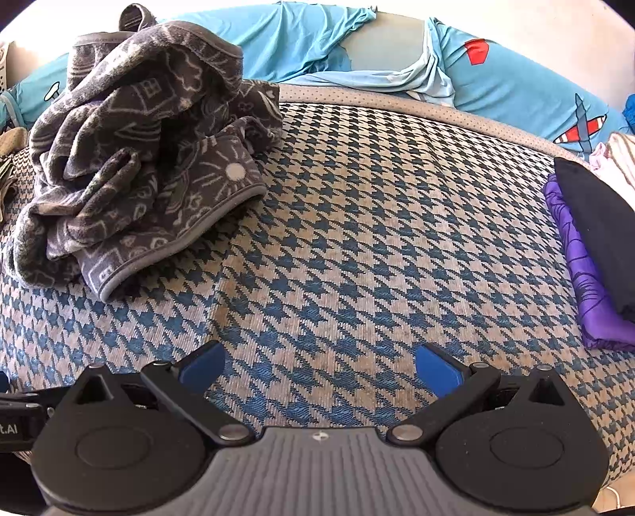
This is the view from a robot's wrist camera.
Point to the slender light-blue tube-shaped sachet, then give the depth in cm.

I don't see a slender light-blue tube-shaped sachet.

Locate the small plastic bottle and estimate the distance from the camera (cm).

This image doesn't seem to have a small plastic bottle in it.

